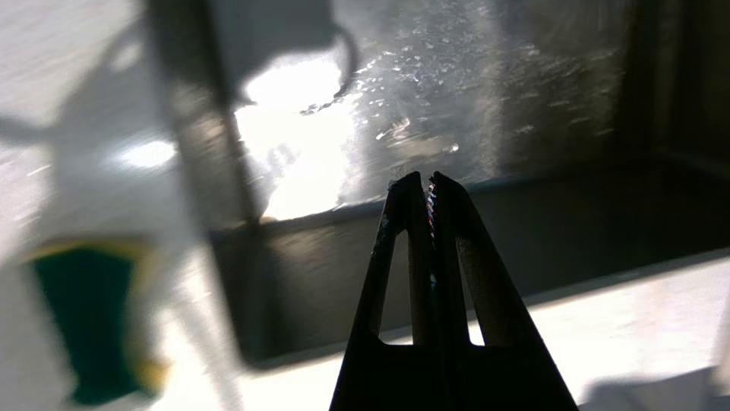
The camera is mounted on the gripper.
How far is the spot at column 357, row 143 from where the picture was taken? [m] Answer: Roughly 0.51 metres from the viewpoint.
How far is the spot at column 30, row 341 from where the picture was taken? [m] Answer: Roughly 0.28 metres from the viewpoint.
How far is the spot at column 573, row 348 from where the picture was taken? [m] Answer: Roughly 0.36 metres from the viewpoint.
How far is the spot at column 605, row 298 from where the picture was taken? [m] Answer: Roughly 0.35 metres from the viewpoint.
How far is the spot at column 91, row 78 from where the picture was taken? [m] Answer: Roughly 0.24 metres from the viewpoint.
How far is the spot at column 71, row 228 from where the picture was taken? [m] Answer: Roughly 0.26 metres from the viewpoint.
